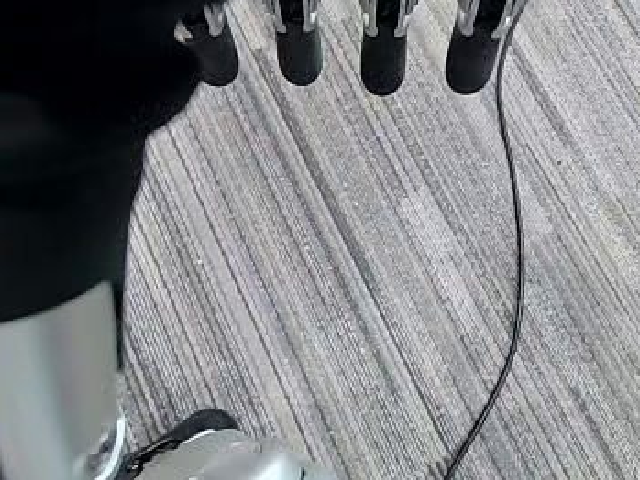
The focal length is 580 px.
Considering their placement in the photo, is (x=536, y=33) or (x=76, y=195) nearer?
(x=76, y=195)

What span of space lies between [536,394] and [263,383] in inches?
9.89

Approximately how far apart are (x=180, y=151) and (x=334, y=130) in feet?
0.50

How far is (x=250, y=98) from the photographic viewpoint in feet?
1.87

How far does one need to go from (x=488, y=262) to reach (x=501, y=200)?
2.59 inches

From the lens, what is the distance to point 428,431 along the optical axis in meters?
0.52

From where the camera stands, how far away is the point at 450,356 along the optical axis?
0.54m

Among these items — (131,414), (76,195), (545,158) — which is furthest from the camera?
(545,158)

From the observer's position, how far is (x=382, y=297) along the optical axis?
0.54 m

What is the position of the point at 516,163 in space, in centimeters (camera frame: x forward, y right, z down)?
(57.7, 19.9, -7.7)

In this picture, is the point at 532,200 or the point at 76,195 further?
the point at 532,200

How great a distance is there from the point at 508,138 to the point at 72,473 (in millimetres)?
572

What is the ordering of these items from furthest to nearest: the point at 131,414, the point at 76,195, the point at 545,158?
the point at 545,158
the point at 131,414
the point at 76,195

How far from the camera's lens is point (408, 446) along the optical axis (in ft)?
1.70

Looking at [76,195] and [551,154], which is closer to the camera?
[76,195]

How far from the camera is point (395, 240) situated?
556 mm

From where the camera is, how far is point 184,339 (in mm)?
525

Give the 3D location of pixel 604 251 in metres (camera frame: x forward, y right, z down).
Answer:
(0.563, 0.280, 0.012)

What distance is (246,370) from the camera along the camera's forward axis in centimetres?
52.4

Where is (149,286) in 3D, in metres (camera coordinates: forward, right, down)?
(0.531, -0.155, 0.042)

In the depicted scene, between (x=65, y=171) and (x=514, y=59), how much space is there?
2.036 feet

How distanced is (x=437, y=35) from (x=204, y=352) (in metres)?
0.40

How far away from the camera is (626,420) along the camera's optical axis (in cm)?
53.5
